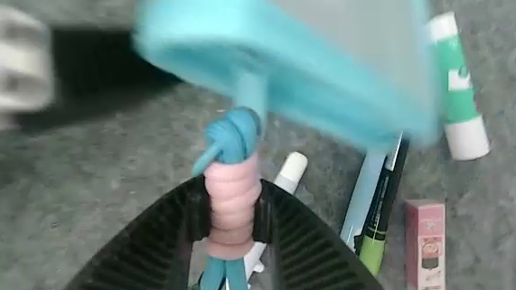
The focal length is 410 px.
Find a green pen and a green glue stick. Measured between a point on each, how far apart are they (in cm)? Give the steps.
Green pen: pixel (370, 257), depth ~ 22.8 cm
Green glue stick: pixel (464, 130), depth ~ 22.4 cm
Difference in the image plane ~ 8.7 cm
Depth difference = 22.8 - 22.4 = 0.4 cm
Total distance = sqrt(difference in the image plane**2 + depth difference**2) = sqrt(8.7**2 + 0.4**2) = 8.7 cm
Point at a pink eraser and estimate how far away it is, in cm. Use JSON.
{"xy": [425, 214], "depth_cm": 22.7}
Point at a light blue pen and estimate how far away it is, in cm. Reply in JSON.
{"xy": [372, 164], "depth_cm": 22.8}
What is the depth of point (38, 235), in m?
0.216
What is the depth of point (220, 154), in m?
0.120
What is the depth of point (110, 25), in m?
0.214
